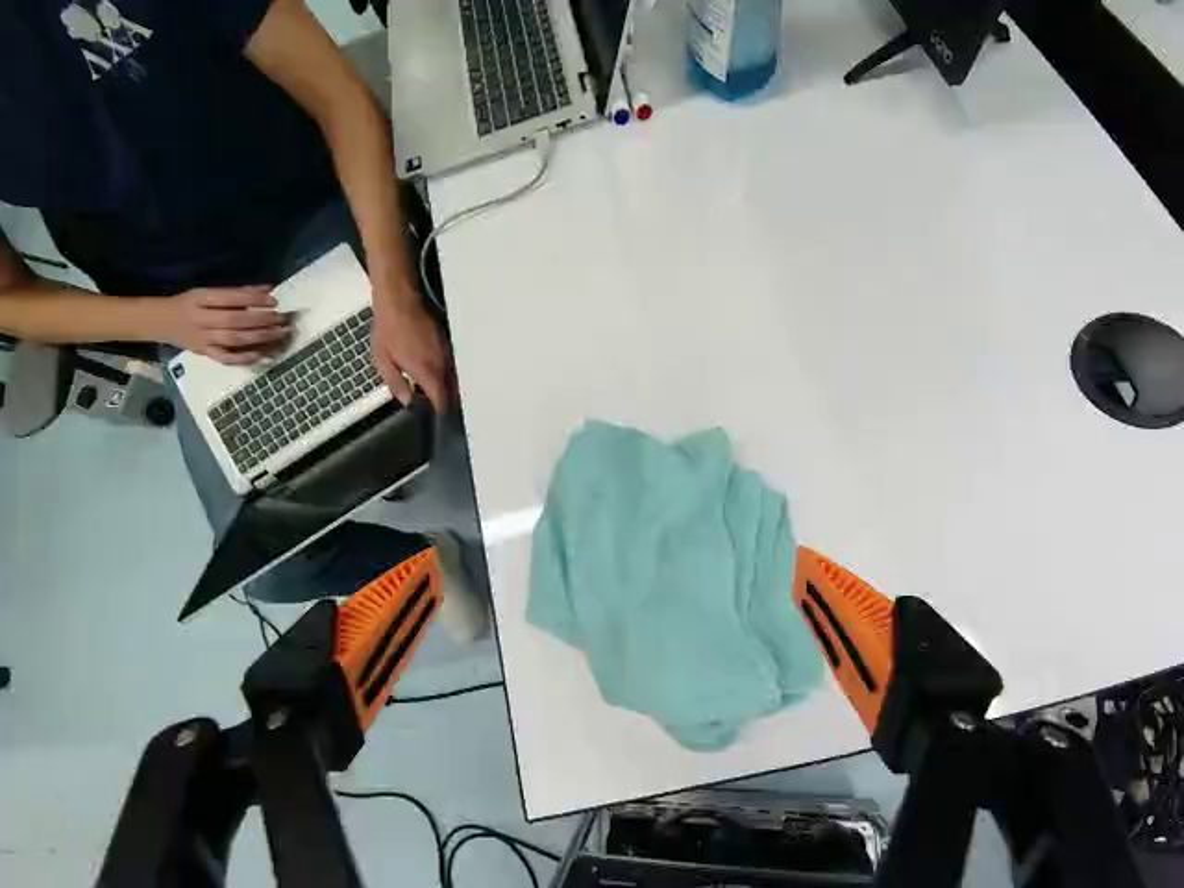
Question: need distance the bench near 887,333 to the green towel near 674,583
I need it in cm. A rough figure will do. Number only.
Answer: 25

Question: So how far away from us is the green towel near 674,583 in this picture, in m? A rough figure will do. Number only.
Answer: 0.27

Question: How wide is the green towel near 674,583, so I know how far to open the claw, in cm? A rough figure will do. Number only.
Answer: 22

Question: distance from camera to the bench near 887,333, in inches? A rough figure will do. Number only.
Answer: 13

